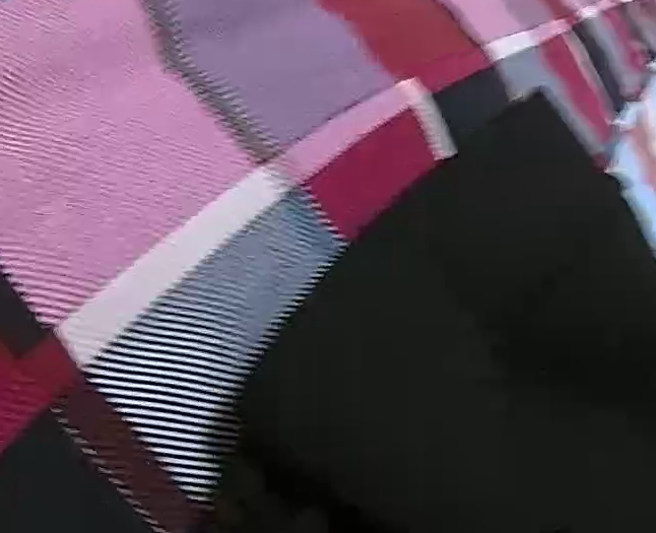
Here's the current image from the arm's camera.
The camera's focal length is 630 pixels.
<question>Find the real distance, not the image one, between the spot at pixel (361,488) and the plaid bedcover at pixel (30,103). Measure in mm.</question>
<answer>around 87 mm</answer>
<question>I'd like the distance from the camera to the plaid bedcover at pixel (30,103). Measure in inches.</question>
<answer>around 3.9 in</answer>
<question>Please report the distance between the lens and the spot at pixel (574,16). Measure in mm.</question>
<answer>around 326 mm</answer>
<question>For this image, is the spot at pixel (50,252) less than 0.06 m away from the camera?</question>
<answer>no</answer>
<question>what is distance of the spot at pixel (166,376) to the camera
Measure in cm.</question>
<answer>around 9.7 cm</answer>
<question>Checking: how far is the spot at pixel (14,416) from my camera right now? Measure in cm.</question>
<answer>around 8.0 cm</answer>
